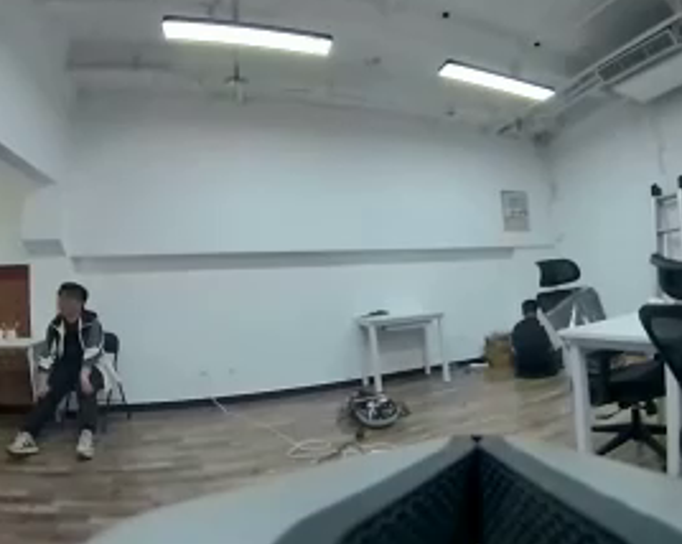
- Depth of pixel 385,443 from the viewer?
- It's 2.49 meters away.
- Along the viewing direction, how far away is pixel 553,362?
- Estimated at 3.44 meters.
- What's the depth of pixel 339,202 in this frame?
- About 4.18 meters.
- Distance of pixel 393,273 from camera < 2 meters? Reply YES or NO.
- NO
